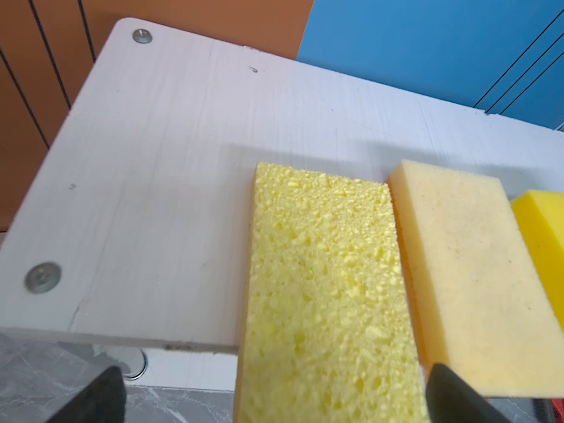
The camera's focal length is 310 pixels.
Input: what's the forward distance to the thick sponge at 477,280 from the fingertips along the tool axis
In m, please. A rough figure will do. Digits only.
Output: 0.07
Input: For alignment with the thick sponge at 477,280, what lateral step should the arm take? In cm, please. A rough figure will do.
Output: right 10
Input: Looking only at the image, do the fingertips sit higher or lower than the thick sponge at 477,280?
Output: lower
